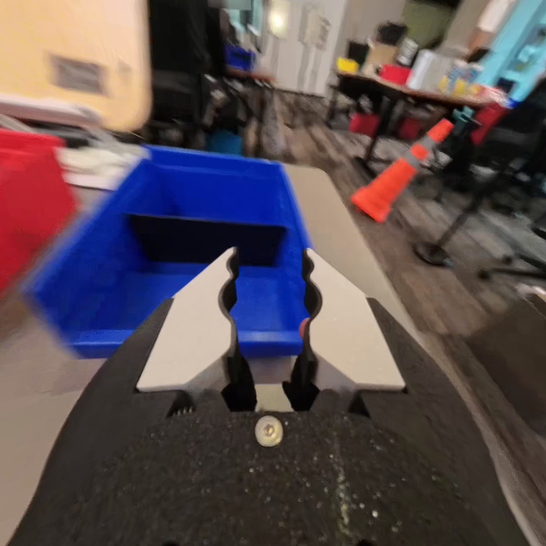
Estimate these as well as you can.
Q: So how far away from us is the spot at pixel (x=260, y=158) in this picture?
a) 241 cm
b) 168 cm
c) 496 cm
d) 346 cm
A: a)
Q: So how far away from us is the spot at pixel (x=349, y=178) in this picture?
a) 377 cm
b) 928 cm
c) 240 cm
d) 591 cm
A: c)
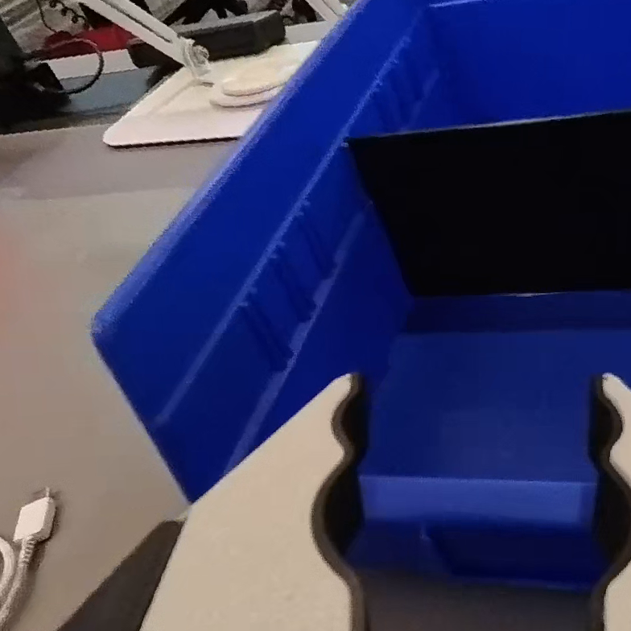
Q: So how far away from us is the spot at pixel (x=67, y=216) in this picture?
a) 15 cm
b) 51 cm
c) 27 cm
A: b)
Q: So how far away from us is the spot at pixel (x=348, y=257) in this picture?
a) 6 cm
b) 25 cm
c) 12 cm
d) 3 cm
A: b)
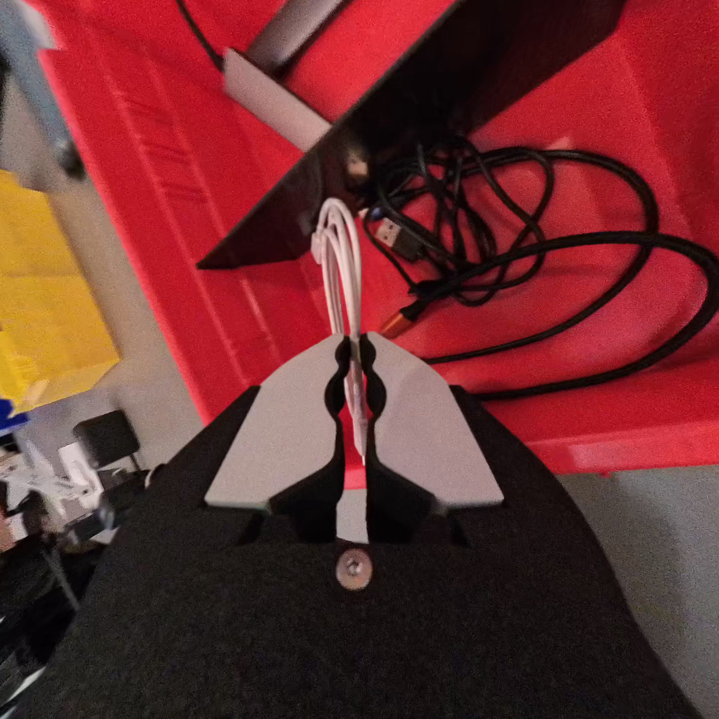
Q: So how far away from us is the spot at pixel (x=217, y=424) in this picture?
a) 8 cm
b) 2 cm
c) 1 cm
d) 4 cm
A: a)
Q: So how far away from us is the spot at pixel (x=445, y=627) in this picture?
a) 33 cm
b) 8 cm
c) 4 cm
d) 17 cm
A: c)
